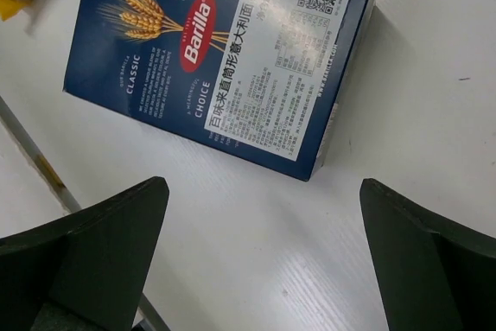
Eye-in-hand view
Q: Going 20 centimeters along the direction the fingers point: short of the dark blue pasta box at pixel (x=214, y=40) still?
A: no
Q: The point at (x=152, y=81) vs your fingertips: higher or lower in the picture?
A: higher
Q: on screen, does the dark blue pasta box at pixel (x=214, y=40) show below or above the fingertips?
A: above
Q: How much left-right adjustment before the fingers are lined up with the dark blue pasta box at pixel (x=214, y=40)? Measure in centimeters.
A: left 3.4 centimeters
